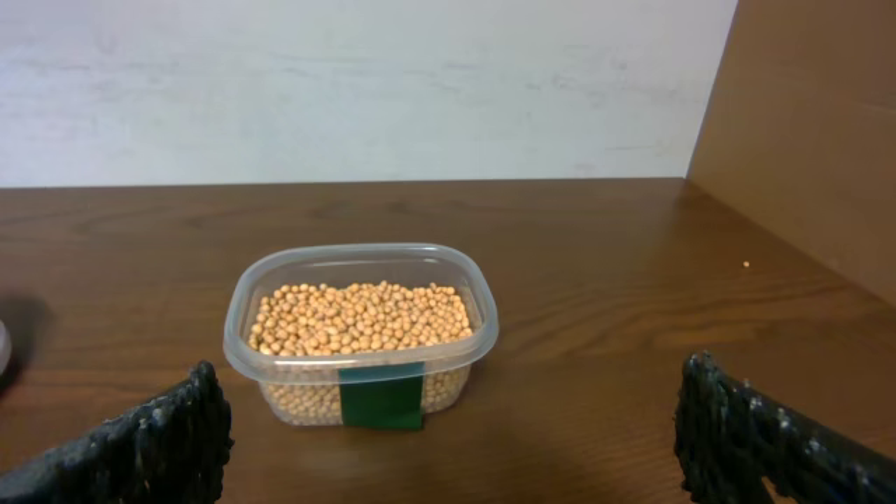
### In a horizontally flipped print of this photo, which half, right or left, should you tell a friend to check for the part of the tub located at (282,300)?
Right

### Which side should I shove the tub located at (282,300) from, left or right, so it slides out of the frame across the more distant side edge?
Left

